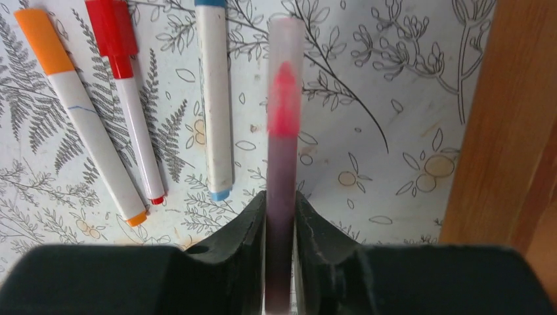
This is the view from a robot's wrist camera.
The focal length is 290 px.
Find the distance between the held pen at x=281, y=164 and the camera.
4.4 in
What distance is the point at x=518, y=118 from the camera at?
3.4 in
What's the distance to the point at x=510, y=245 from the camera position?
3.5 in
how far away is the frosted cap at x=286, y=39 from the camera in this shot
4.0 in
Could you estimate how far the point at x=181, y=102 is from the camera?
5.7 in
